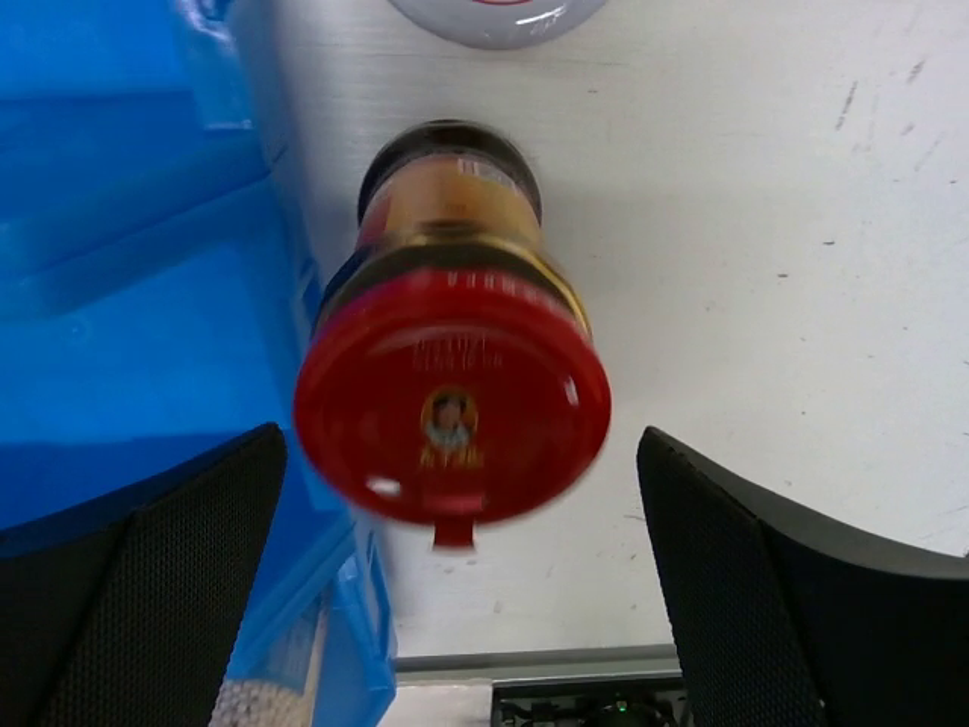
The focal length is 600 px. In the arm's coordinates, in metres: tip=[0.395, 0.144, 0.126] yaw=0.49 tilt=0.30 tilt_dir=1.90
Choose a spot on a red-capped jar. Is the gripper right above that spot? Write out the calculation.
Red-capped jar: pixel (451, 386)
Going straight down, the gripper lands at: (459, 438)
Offset right in the image ≈ -0.001 m
Offset up in the image ≈ 0.030 m
Image right, in the arm's axes = (cos(yaw), sin(yaw)) = (cos(0.49), sin(0.49)) = (0.882, 0.471)
Image up, in the arm's axes = (-sin(yaw), cos(yaw)) = (-0.471, 0.882)
Move = offset right · image right + offset up · image up = -0.001 · (0.882, 0.471) + 0.030 · (-0.471, 0.882) = (-0.015, 0.026) m
Goal = tip + move = (0.395, 0.144) + (-0.015, 0.026) = (0.380, 0.170) m
Distance to move = √((-0.015)² + 0.026²) = 0.030 m
Lined up (within 0.02 m)? 0.030 ≥ 0.02, so no
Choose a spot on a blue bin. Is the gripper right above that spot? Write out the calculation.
Blue bin: pixel (126, 356)
Going straight down, the gripper lands at: (459, 438)
Offset right in the image ≈ -0.147 m
Offset up in the image ≈ -0.043 m (as if seen from straight overhead; perspective puts the point's pixel above the landing spot)
Image right, in the arm's axes = (cos(yaw), sin(yaw)) = (cos(0.49), sin(0.49)) = (0.882, 0.471)
Image up, in the arm's axes = (-sin(yaw), cos(yaw)) = (-0.471, 0.882)
Move = offset right · image right + offset up · image up = -0.147 · (0.882, 0.471) + (-0.043) · (-0.471, 0.882) = (-0.109, -0.107) m
Goal = tip + move = (0.395, 0.144) + (-0.109, -0.107) = (0.286, 0.037) m
Distance to move = √((-0.109)² + (-0.107)²) = 0.153 m
Lined up (within 0.02 m)? 0.153 ≥ 0.02, so no
